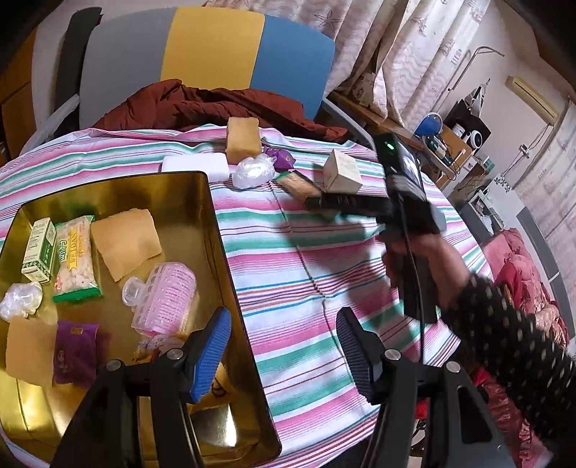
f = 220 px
point x=212, y=391 depth (from camera)	5 inches
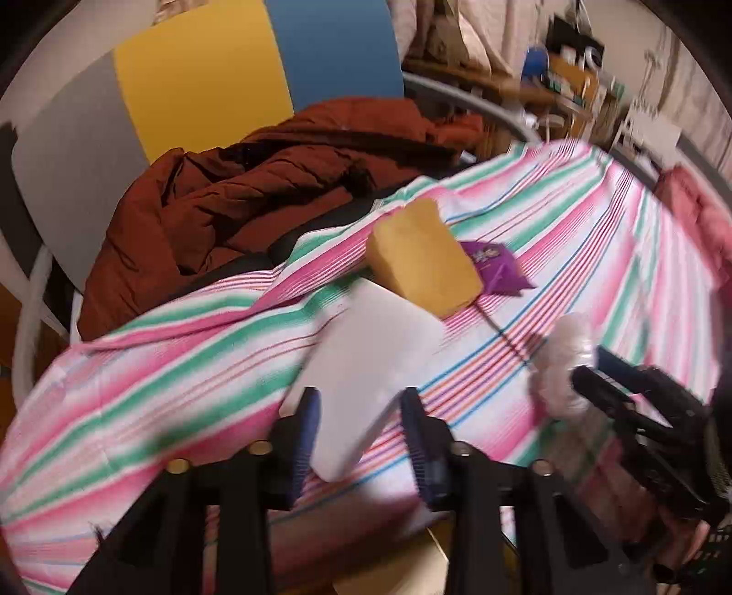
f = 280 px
point x=381, y=364 depth (from camera)	6 inches
